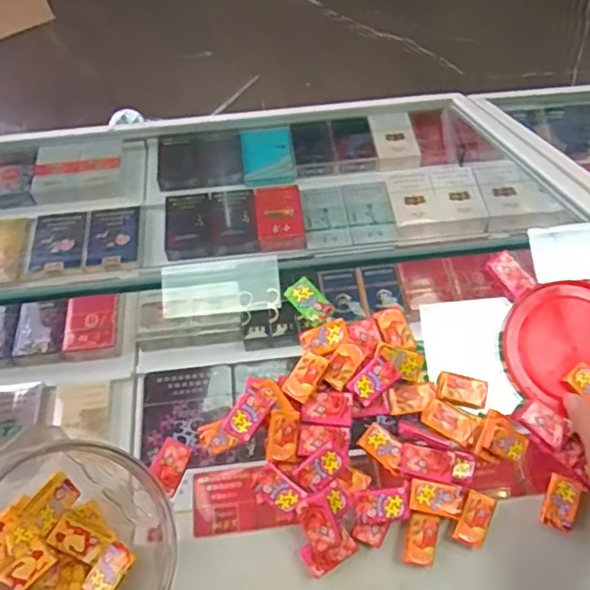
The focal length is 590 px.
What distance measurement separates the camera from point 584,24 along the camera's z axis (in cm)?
147.0

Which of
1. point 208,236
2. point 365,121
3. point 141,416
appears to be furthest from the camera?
point 365,121

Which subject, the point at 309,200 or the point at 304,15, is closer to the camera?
the point at 309,200

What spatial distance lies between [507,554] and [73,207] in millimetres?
610

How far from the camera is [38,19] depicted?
1.45 meters

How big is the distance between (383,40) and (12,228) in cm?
112.3

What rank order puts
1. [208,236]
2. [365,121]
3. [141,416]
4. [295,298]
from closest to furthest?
[295,298] → [141,416] → [208,236] → [365,121]

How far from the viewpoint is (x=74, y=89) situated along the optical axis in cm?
143.3

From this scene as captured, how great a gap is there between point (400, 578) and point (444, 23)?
1.48 m

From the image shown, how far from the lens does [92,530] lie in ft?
1.24

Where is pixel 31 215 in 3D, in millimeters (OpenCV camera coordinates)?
(-322, -97, 729)

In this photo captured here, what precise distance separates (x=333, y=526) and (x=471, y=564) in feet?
0.34

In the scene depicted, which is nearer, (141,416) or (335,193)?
(141,416)

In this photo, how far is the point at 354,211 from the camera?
2.353 feet

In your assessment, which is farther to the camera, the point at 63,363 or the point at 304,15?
the point at 304,15

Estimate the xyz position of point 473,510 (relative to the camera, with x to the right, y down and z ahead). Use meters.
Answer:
(0.121, 0.147, 0.396)

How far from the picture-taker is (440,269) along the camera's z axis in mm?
658

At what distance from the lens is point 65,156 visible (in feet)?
2.56

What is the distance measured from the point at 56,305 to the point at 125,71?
99.4cm

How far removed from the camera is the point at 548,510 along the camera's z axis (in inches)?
15.67

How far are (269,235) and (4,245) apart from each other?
0.32 metres

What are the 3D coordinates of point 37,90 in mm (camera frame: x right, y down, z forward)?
(-614, -486, 1423)

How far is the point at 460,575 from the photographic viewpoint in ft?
1.32
